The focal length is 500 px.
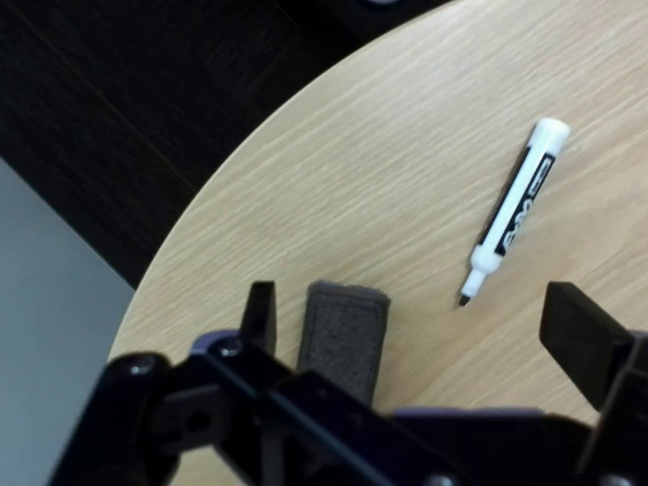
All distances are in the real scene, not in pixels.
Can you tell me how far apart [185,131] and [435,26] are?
831 millimetres

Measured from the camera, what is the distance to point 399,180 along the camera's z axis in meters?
0.31

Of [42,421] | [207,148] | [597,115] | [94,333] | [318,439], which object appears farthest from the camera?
[207,148]

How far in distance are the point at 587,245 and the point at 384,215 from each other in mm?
124

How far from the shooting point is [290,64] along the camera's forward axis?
3.324 feet

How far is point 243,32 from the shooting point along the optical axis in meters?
1.01

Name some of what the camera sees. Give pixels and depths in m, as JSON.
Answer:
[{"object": "uncapped marker", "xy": [514, 202], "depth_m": 0.289}]

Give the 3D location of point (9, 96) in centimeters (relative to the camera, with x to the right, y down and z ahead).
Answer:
(-67.0, -31.3, 104.4)

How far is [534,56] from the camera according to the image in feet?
0.97

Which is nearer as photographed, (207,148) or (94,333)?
(94,333)

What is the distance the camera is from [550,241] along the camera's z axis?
30.6cm

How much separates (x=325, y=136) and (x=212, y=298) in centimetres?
12.6

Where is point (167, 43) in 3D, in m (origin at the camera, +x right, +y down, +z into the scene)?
(-0.323, -0.413, 1.020)

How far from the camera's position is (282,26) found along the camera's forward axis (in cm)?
100.5

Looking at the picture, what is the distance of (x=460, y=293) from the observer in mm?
313

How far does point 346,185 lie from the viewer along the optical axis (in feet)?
1.01

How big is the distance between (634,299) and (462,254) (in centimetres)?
10.7

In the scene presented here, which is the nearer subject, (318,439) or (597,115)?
(318,439)
